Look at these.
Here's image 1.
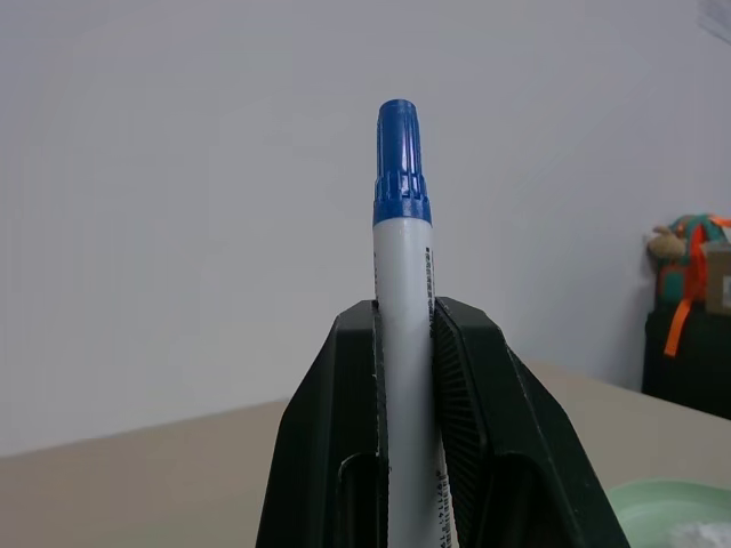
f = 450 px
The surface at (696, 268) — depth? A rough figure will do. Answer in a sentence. The picture puts the surface at (696, 268) at a depth of 0.94 metres.
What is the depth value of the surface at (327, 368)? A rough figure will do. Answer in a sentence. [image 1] The surface at (327, 368) appears at a camera distance of 0.07 metres.
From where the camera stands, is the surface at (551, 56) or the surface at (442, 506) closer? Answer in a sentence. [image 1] Of the surface at (551, 56) and the surface at (442, 506), the one in front from the camera's view is the surface at (442, 506).
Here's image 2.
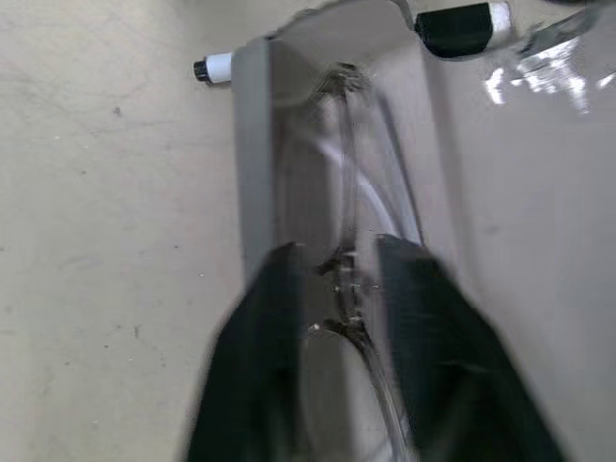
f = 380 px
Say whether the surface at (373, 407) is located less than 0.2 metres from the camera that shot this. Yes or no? Yes
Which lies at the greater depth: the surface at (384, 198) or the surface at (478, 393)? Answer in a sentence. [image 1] Of the surface at (384, 198) and the surface at (478, 393), the one farther from the camera is the surface at (384, 198).
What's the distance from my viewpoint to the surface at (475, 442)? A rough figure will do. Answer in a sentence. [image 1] The range from the camera to the surface at (475, 442) is 0.06 metres.
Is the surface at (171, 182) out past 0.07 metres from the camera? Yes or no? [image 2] Yes
